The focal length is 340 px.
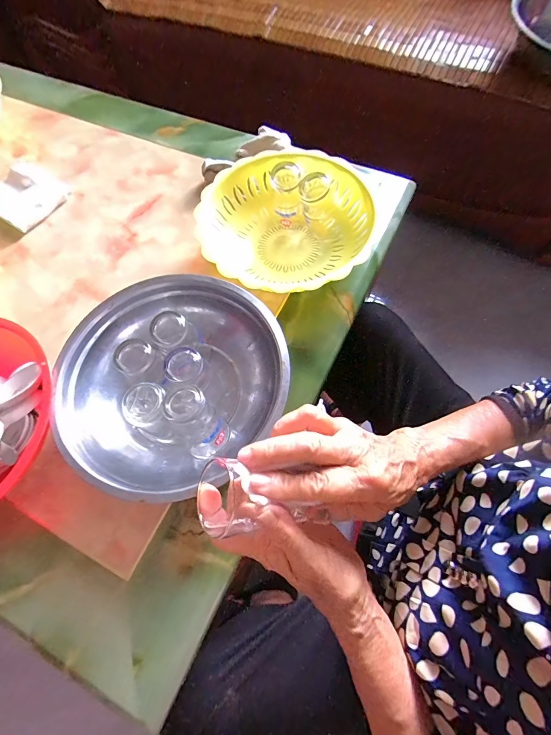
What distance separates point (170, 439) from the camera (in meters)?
0.42

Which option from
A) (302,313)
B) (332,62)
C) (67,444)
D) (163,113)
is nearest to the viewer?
(67,444)

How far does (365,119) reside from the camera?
1.00m

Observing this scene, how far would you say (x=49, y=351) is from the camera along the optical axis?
472mm

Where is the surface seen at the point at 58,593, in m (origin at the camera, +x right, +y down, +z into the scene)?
(-0.233, 0.243, 0.367)

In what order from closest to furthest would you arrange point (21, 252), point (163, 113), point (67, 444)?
point (67, 444) < point (21, 252) < point (163, 113)

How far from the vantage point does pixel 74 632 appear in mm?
353

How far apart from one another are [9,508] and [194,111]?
1290 mm

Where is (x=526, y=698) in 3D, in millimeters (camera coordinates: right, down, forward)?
(139, 183, 189)

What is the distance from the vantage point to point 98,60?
1.13 meters

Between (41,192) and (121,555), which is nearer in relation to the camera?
(121,555)

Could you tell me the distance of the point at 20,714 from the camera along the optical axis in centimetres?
81.9

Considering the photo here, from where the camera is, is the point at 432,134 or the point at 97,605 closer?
the point at 97,605

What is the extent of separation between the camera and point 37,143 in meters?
0.66

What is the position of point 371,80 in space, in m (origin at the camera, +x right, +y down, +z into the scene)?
(0.239, -0.716, 0.852)

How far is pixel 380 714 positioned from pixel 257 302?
0.38 metres

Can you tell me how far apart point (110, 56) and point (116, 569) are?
146.1cm

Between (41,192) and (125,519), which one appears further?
(41,192)

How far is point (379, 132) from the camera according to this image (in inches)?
40.37

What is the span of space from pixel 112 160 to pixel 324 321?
0.49 metres

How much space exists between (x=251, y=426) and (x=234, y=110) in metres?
1.15

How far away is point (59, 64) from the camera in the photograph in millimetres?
1185

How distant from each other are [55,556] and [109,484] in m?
0.13
